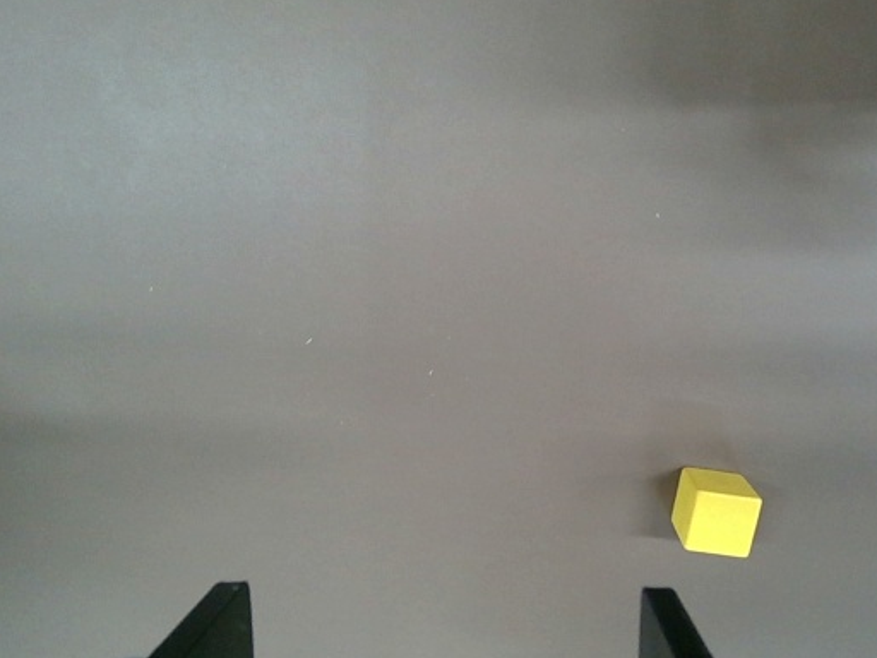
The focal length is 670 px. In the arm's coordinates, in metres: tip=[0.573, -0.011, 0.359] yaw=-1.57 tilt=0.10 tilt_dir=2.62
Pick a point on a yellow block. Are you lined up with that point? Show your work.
Yellow block: pixel (718, 506)
Going straight down, the gripper lands at: (500, 346)
Offset right in the image ≈ 0.163 m
Offset up in the image ≈ -0.114 m
Image right, in the arm's axes = (cos(yaw), sin(yaw)) = (cos(-1.57), sin(-1.57)) = (0.001, -1.000)
Image up, in the arm's axes = (-sin(yaw), cos(yaw)) = (1.000, 0.001)
Move = offset right × image right + offset up × image up = 0.163 × (0.001, -1.000) + (-0.114) × (1.000, 0.001) = (-0.114, -0.163) m
Goal = tip + move = (0.573, -0.011) + (-0.114, -0.163) = (0.459, -0.174) m
Distance to move = √((-0.114)² + (-0.163)²) = 0.199 m
Lined up (within 0.02 m)? 0.199 ≥ 0.02, so no
